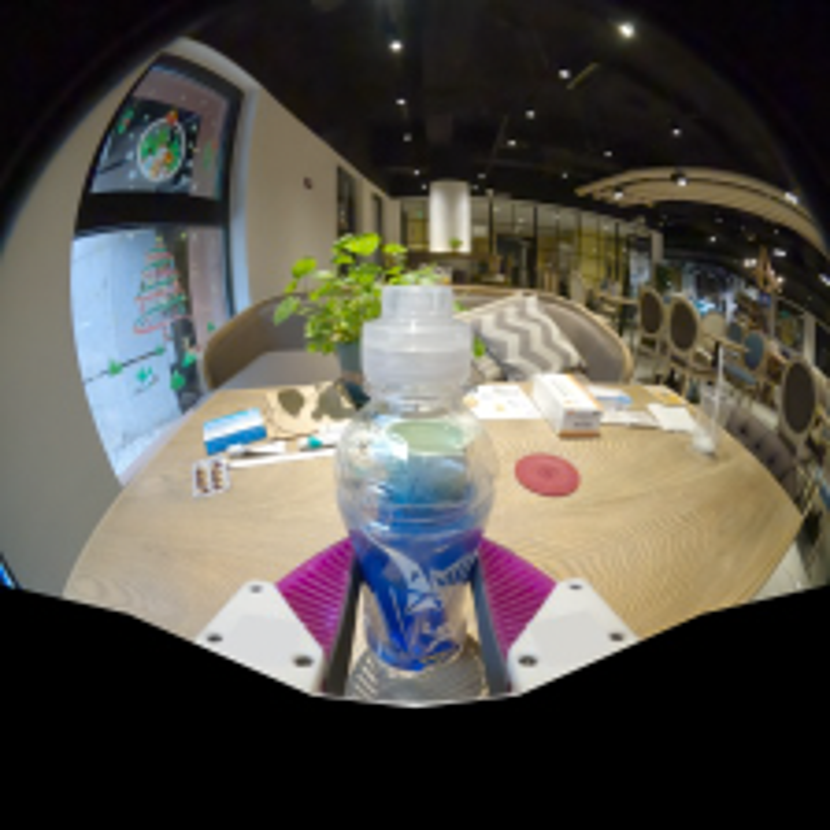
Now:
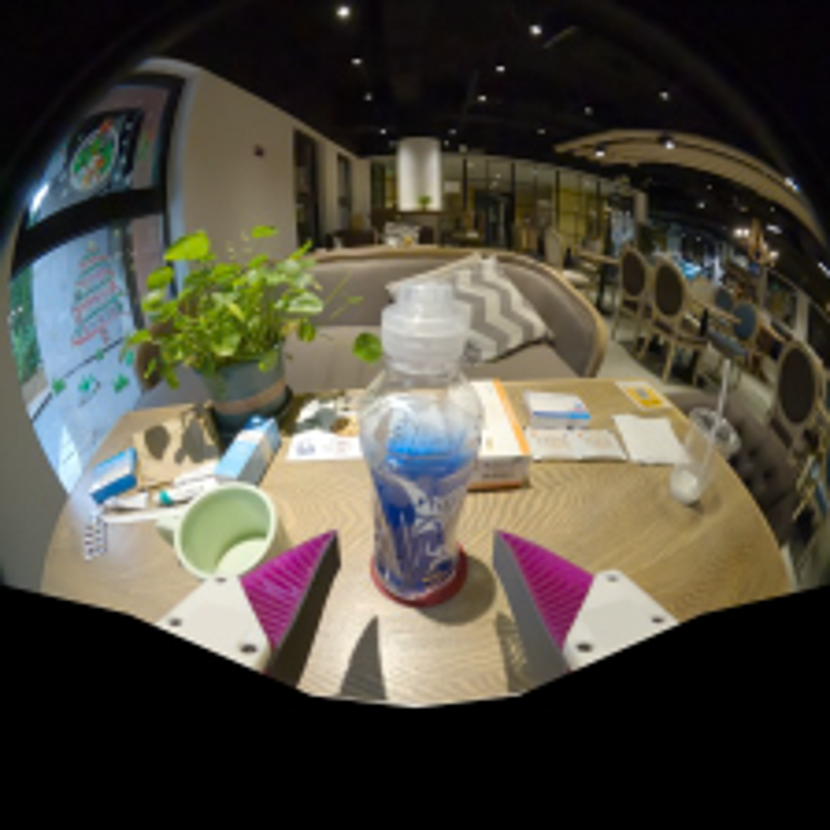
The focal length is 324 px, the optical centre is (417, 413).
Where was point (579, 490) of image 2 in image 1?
[633, 441]
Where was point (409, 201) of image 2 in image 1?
[440, 244]
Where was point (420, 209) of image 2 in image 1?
[451, 251]
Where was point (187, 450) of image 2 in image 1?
[324, 410]
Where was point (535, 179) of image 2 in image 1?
[557, 223]
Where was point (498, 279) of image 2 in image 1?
[539, 315]
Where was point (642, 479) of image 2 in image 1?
[672, 439]
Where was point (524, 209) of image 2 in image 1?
[546, 253]
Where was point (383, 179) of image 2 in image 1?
[414, 221]
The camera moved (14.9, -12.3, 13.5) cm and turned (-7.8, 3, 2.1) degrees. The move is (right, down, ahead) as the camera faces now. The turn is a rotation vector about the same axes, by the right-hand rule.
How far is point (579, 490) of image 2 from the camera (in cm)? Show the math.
In image 1: (633, 441)
Lens distortion: too large to triangulate
Estimated depth ≈ 34.5 cm
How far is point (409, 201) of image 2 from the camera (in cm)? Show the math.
In image 1: (440, 244)
Lens distortion: too large to triangulate
Estimated depth ≈ 418.0 cm
